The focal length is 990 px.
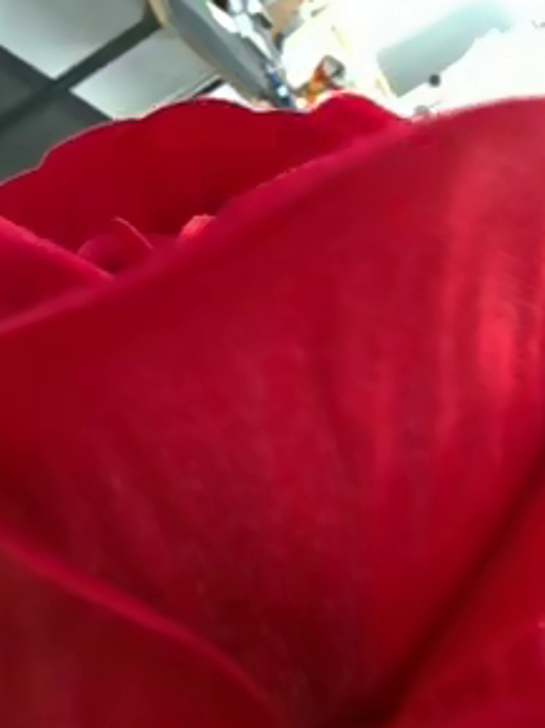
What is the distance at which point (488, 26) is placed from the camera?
3.74m

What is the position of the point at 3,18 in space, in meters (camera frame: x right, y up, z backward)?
(-0.719, 0.925, -2.651)

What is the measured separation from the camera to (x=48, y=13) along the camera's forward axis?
8.876ft

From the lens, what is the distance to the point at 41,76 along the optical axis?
9.664ft

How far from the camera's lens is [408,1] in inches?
132.67

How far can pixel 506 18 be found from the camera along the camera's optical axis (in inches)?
147.32

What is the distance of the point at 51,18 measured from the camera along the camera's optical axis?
8.959 feet

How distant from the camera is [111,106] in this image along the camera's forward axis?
3.33m

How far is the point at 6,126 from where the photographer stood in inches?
73.22

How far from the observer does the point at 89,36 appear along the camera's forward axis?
2.86 metres
